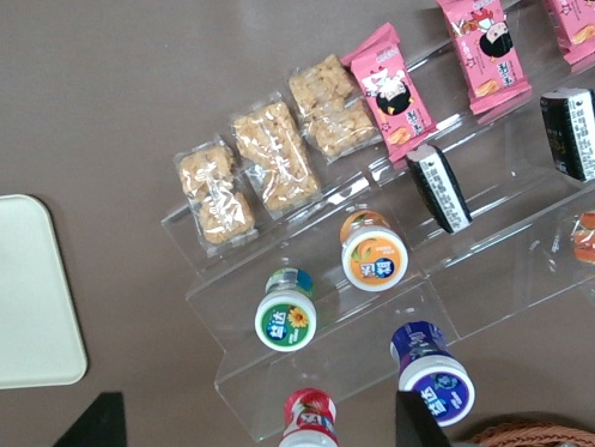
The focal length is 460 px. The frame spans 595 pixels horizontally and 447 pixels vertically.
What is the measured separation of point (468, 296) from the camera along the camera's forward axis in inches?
22.27

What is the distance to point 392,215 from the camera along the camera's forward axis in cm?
54.7

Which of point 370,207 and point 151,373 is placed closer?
point 370,207

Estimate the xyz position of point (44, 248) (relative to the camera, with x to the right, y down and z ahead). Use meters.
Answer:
(-0.325, 0.032, 0.586)

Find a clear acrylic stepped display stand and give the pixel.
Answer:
(408, 285)

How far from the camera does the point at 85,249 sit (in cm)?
58.6

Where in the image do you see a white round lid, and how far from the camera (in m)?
(285,314), 0.412 m

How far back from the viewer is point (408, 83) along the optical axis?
457 millimetres

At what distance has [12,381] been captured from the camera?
637mm

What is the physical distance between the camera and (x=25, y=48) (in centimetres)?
53.1

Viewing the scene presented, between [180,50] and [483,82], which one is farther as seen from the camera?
[180,50]

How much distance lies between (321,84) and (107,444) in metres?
0.44

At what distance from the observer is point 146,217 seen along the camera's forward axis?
1.876 ft

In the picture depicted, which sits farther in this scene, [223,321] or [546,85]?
[223,321]

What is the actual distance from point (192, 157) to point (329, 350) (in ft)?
0.94

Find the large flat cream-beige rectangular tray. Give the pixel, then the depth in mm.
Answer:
[7,297], 606 mm

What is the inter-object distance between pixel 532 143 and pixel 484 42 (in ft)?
0.48

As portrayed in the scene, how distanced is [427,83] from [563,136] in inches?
6.44

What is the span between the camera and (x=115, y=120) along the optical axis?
545 millimetres

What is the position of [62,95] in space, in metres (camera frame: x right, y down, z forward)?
(-0.276, -0.151, 0.541)
